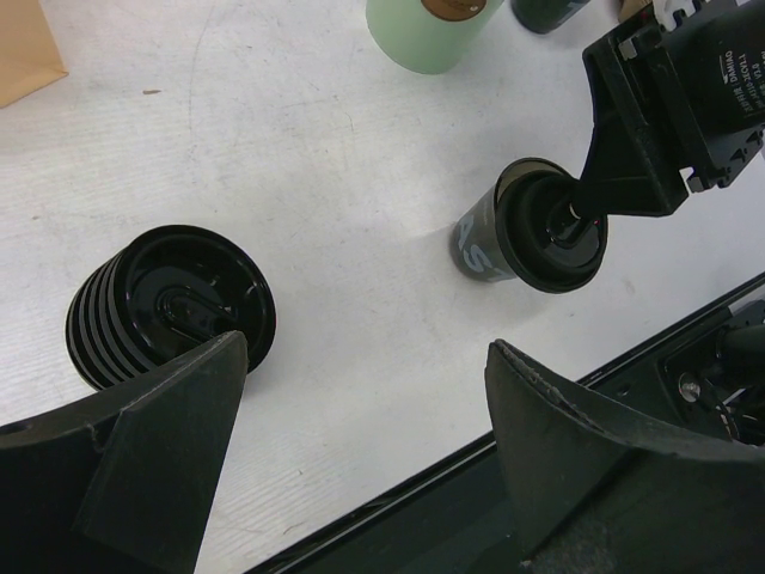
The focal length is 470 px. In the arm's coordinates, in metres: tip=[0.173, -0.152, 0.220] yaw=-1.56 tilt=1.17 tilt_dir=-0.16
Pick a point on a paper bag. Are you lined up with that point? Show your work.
Paper bag: at (30, 60)
Where the gripper would land, going straight down: (269, 383)
Error right in the image ≈ -0.171 m
Error up in the image ≈ 0.198 m
Image right, in the arm's axes = (cos(yaw), sin(yaw)) = (cos(-1.56), sin(-1.56)) = (0.011, -1.000)
Image up, in the arm's axes = (-sin(yaw), cos(yaw)) = (1.000, 0.011)
Move = error right · image right + error up · image up = -0.171 · (0.011, -1.000) + 0.198 · (1.000, 0.011) = (0.196, 0.173) m
New position = tip + move = (0.173, -0.152) + (0.196, 0.173) = (0.369, 0.021) m
Distance to move = √(0.196² + 0.173²) = 0.261 m
Lined up (within 0.02 m)? 0.261 ≥ 0.02, so no
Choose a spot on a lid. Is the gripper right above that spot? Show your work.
Lid: at (189, 287)
Where the gripper would land, going straight down: (269, 383)
Error right in the image ≈ -0.058 m
Error up in the image ≈ 0.045 m
Image right, in the arm's axes = (cos(yaw), sin(yaw)) = (cos(-1.56), sin(-1.56)) = (0.011, -1.000)
Image up, in the arm's axes = (-sin(yaw), cos(yaw)) = (1.000, 0.011)
Move = error right · image right + error up · image up = -0.058 · (0.011, -1.000) + 0.045 · (1.000, 0.011) = (0.044, 0.058) m
New position = tip + move = (0.173, -0.152) + (0.044, 0.058) = (0.217, -0.094) m
Distance to move = √(0.044² + 0.058²) = 0.073 m
Lined up (within 0.02 m)? 0.073 ≥ 0.02, so no
